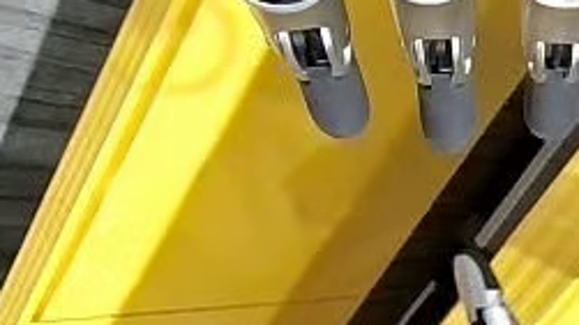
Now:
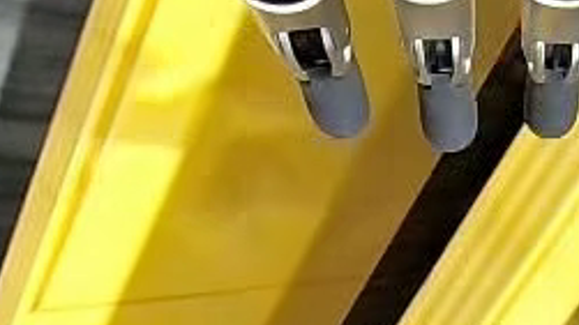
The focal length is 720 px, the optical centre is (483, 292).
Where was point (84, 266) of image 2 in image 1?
[88, 279]
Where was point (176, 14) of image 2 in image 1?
[200, 50]
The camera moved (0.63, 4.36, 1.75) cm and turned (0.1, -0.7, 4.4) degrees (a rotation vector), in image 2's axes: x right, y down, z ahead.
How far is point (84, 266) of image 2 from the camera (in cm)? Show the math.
In image 1: (88, 279)
Lens distortion: small
With the camera's turn undone = (88, 279) rotated by (-0.1, 0.7, -4.4) degrees = (100, 310)
Shift in y = 310 - 266 = 44 px
Pixels from centre = 310 - 292 = 18 px
Depth = (focal length * move down - pixels from centre * move ahead) / shift = (720 * 4.36 - 18 * 1.75) / 44 = (3139.2 - 31.5) / 44 = 3107.7 / 44 = 70.6 cm
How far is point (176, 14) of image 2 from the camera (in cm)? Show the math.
In image 1: (200, 50)
Lens distortion: small
With the camera's turn undone = (200, 50) rotated by (-0.1, 0.7, -4.4) degrees = (193, 75)
Shift in y = 75 - 14 = 61 px
Pixels from centre = 75 - 292 = -217 px
Depth = (focal length * move down - pixels from centre * move ahead) / shift = (720 * 4.36 - (-217) * 1.75) / 61 = (3139.2 - (-379.75)) / 61 = 3518.95 / 61 = 57.7 cm
